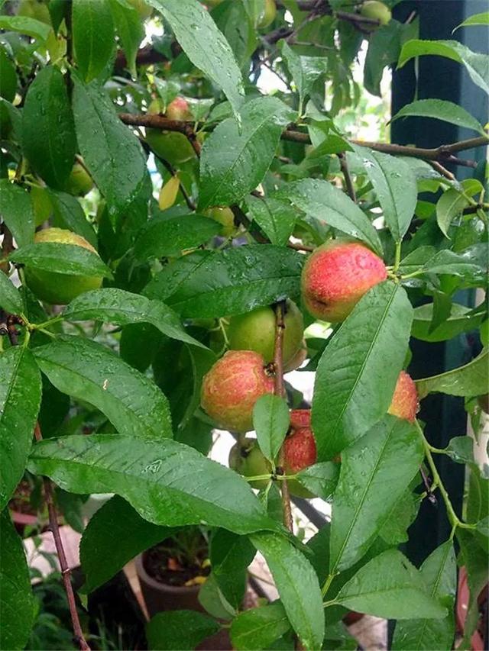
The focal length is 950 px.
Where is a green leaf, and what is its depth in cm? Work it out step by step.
Pixel: (152, 480)
Endpoints: (33, 448), (280, 528)
Apparent size = sqrt((280 - 33)^2 + (528 - 448)^2) = 260 px
True size: about 12.9 cm
Distance = focal length * true size / apparent size = 950 * 12.9 / 260 = 47.1 cm
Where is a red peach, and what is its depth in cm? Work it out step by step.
Pixel: (339, 278)
Endpoints: (307, 308), (370, 249)
Apparent size = sqrt((370 - 307)^2 + (308 - 249)^2) = 86 px
True size: about 4.9 cm
Distance = focal length * true size / apparent size = 950 * 4.9 / 86 = 54.1 cm
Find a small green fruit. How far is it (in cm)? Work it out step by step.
Pixel: (59, 281)
Endpoints: (58, 304), (62, 228)
Apparent size = sqrt((62 - 58)^2 + (304 - 228)^2) = 76 px
True size: about 4.8 cm
Distance = focal length * true size / apparent size = 950 * 4.8 / 76 = 60.0 cm
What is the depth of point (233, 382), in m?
0.573
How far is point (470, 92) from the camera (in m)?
0.778
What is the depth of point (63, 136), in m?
0.623
